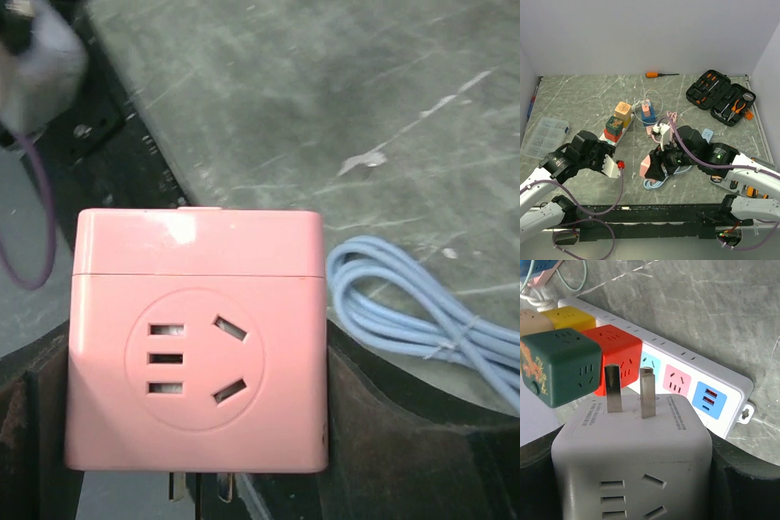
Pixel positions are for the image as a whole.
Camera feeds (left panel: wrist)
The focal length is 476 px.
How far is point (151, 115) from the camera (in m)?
0.402
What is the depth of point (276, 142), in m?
0.354
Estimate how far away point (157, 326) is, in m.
0.108
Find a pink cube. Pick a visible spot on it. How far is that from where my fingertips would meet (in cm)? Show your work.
Where the fingertips would meet: pixel (203, 315), depth ≈ 14.9 cm
Pink cube: pixel (196, 346), depth ≈ 10.6 cm
Ahead = object depth − fingertip depth = 10.6 − 14.9 = -4.3 cm
Right of the fingertips ≈ 0.0 cm
Down from the fingertips ≈ 0.1 cm
Distance = √(ahead² + right² + down²) = √((-4.3)² + 0.0² + 0.1²) = 4.3 cm
